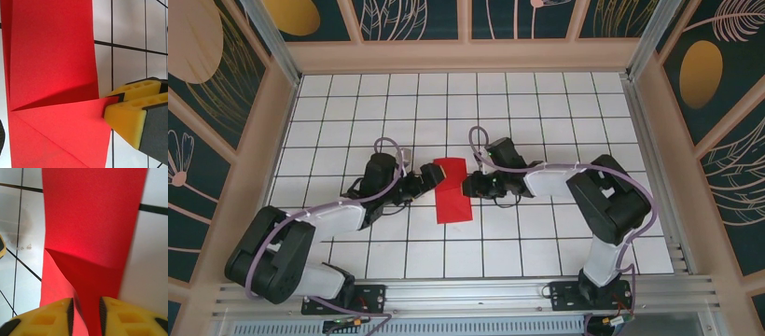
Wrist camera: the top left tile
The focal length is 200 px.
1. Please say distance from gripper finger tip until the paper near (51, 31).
Around 9.8 cm.
